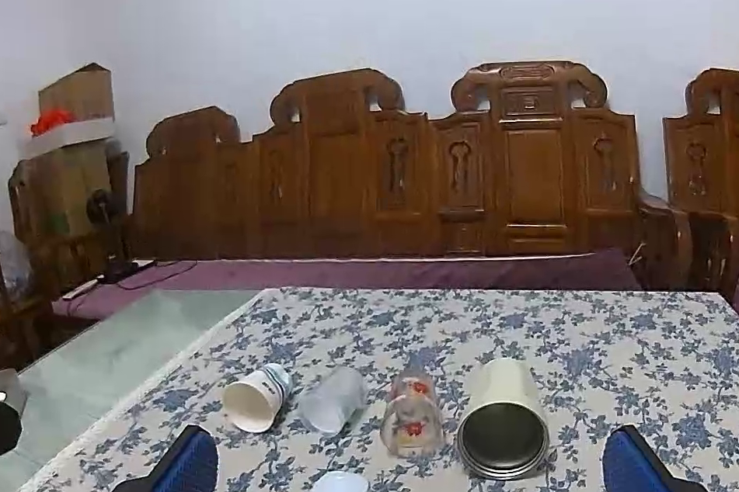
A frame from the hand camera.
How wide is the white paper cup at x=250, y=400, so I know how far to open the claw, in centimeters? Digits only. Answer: 6.6
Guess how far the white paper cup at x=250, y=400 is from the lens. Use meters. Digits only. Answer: 0.555
